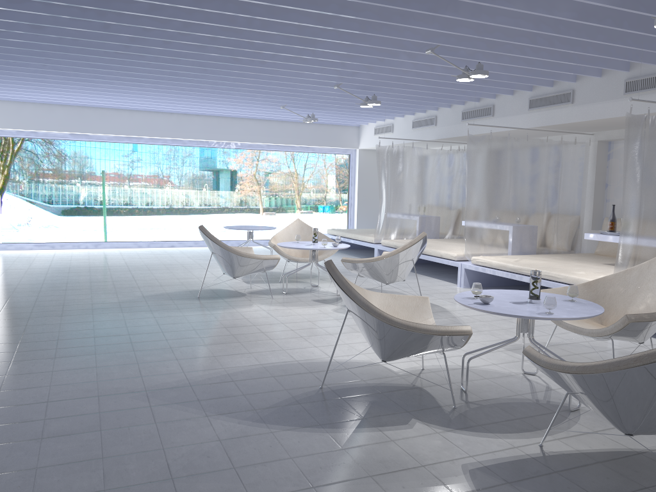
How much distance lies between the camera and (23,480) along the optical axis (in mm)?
2214

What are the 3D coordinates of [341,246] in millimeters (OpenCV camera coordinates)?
(152, 4, 6279)

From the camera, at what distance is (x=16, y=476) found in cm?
224

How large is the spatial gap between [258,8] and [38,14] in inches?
74.4

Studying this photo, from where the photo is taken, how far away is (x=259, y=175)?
42.0 feet

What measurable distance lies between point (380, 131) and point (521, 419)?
8503mm

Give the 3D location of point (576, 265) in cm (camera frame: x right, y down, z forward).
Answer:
(269, 21, 614)

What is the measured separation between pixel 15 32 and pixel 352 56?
3185mm

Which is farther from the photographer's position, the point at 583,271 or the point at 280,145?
the point at 280,145

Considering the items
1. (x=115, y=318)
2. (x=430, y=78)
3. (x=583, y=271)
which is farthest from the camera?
(x=430, y=78)

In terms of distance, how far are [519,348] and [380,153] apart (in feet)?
16.7

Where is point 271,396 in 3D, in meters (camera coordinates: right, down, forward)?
(-0.31, 0.84, 3.17)

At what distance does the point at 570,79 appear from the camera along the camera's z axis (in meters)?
6.52

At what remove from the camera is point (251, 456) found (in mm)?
2461

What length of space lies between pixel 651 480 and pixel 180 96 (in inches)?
309

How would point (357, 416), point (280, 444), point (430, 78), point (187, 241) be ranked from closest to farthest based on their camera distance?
point (280, 444) → point (357, 416) → point (430, 78) → point (187, 241)

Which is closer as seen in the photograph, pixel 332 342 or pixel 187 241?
pixel 332 342

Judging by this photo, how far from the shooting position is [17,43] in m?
5.54

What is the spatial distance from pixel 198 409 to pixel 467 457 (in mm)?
1373

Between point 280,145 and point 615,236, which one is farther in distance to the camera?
point 280,145

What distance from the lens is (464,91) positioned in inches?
300

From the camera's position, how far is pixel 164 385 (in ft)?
10.8

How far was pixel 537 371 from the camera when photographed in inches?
144
